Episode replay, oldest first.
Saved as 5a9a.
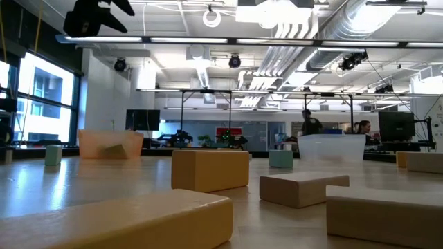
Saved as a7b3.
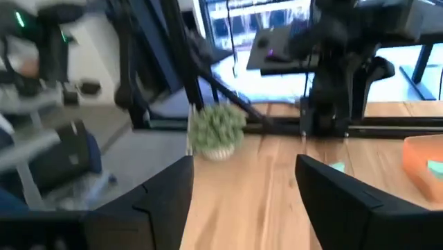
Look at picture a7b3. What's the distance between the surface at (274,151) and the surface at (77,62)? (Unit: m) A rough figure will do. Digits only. 3.2
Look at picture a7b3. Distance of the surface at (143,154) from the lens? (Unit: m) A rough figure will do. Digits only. 2.1
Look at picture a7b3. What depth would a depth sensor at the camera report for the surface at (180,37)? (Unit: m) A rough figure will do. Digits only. 0.6
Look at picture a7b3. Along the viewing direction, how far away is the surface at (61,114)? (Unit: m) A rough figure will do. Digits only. 3.1
